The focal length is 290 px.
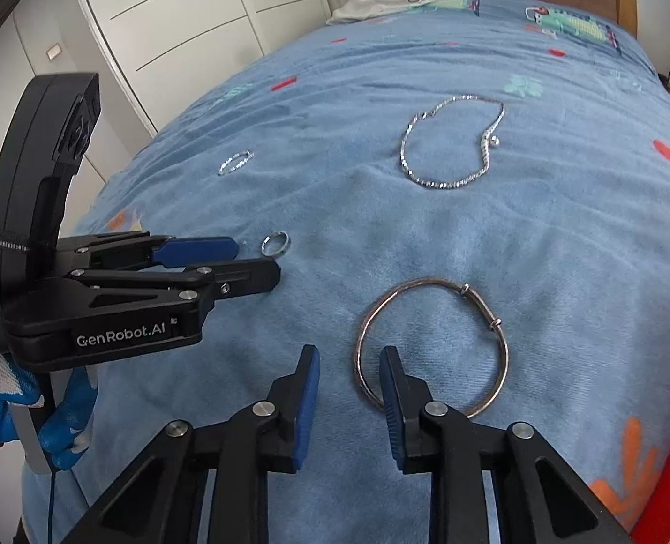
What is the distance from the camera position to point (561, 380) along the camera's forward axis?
0.289 ft

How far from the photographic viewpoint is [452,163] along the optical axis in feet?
0.578

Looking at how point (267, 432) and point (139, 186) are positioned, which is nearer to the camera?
point (267, 432)

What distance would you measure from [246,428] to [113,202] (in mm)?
528

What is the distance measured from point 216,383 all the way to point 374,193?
14.7 cm

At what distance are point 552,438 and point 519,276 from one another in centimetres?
7.8

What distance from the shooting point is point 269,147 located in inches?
10.31

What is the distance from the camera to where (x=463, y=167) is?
172mm

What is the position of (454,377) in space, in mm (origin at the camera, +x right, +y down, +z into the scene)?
(50, 44, 108)

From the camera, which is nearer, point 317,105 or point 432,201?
point 432,201

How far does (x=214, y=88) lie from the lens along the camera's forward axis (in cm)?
66.7

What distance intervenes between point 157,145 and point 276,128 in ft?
1.361

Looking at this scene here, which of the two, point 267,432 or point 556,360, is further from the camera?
point 556,360

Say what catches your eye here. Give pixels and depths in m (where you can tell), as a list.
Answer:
- blue bed cover (577,223): 0.124 m
- bangle (432,346)

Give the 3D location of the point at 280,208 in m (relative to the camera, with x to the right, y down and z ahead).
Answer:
(-0.039, -0.045, 0.200)

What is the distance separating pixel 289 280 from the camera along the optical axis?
0.161 meters

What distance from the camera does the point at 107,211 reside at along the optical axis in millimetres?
389

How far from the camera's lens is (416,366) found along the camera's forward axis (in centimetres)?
11.6
